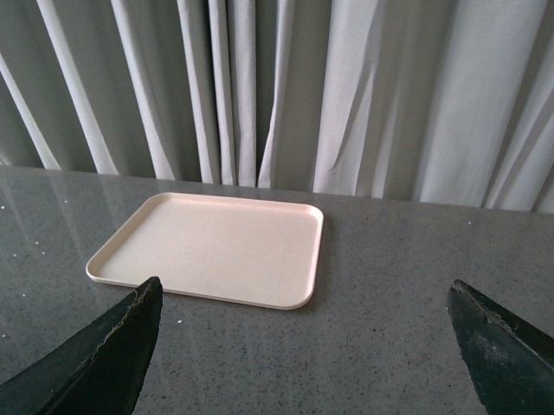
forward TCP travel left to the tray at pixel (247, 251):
32.7 cm
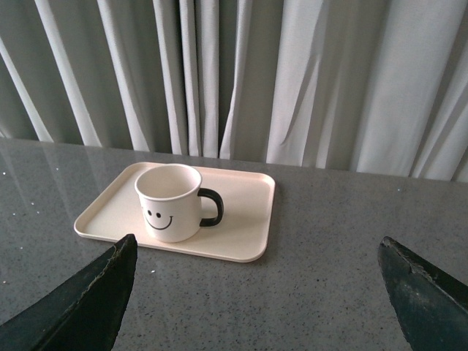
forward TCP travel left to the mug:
24.2 cm
